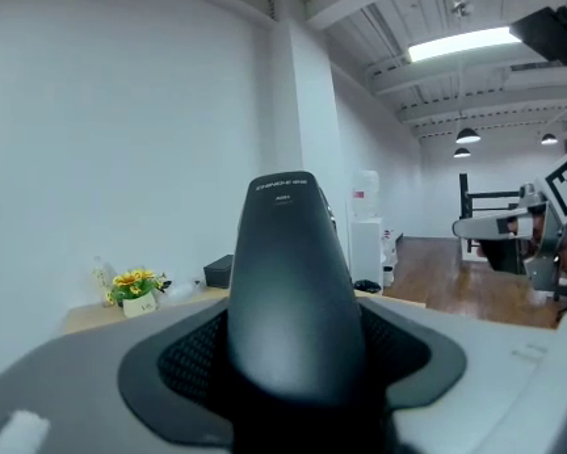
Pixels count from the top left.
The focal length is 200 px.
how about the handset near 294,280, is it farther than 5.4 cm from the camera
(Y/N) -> Y
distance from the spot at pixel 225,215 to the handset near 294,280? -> Approx. 104.8 cm
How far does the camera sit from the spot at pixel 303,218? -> Approx. 11.2 cm
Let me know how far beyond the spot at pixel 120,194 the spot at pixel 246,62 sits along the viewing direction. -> Approx. 36.2 cm
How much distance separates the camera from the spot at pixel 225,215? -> Approx. 108.7 cm
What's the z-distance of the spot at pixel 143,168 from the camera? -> Approx. 77.0 cm
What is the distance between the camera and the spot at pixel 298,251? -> Approx. 10.4 cm
